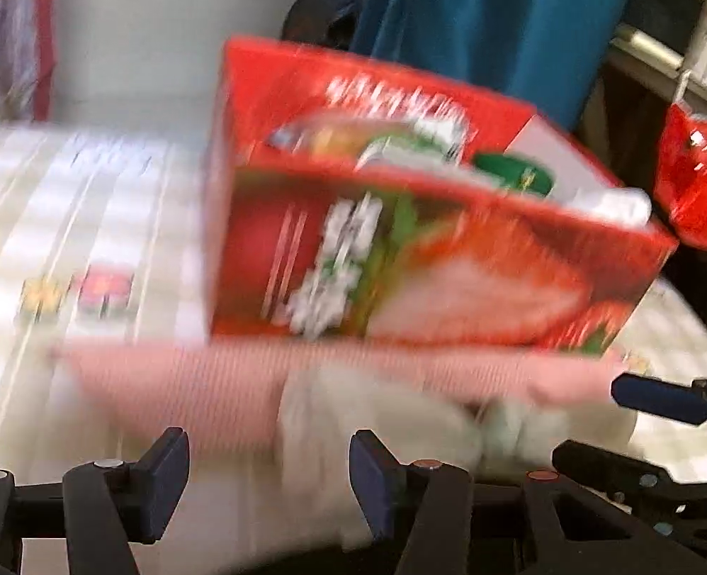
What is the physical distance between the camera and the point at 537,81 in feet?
1.798

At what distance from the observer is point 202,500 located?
225 millimetres

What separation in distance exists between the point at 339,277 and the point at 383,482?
18.3 cm

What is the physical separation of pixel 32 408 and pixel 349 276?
18.0cm

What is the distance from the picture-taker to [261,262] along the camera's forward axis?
26.3cm

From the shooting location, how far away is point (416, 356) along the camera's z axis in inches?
12.06

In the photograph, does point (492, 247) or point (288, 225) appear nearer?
point (288, 225)

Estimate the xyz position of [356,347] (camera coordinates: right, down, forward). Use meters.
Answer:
(0.002, 0.033, 0.299)

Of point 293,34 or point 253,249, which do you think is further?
point 293,34

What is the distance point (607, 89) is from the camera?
0.734 m

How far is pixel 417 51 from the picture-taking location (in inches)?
20.89

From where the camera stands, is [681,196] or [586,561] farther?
[681,196]

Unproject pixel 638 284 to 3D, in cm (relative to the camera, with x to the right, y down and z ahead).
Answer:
(20.4, -0.4, 33.8)

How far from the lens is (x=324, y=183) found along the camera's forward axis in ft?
0.793

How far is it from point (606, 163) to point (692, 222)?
43.6 cm

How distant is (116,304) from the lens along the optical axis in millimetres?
303

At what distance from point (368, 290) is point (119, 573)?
0.783ft

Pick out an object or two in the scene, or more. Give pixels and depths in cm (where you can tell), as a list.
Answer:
- cream soft cloth [348,425]
- pink ribbed cloth [192,383]: 25.5 cm
- red printed cardboard box [419,234]: 27.2 cm
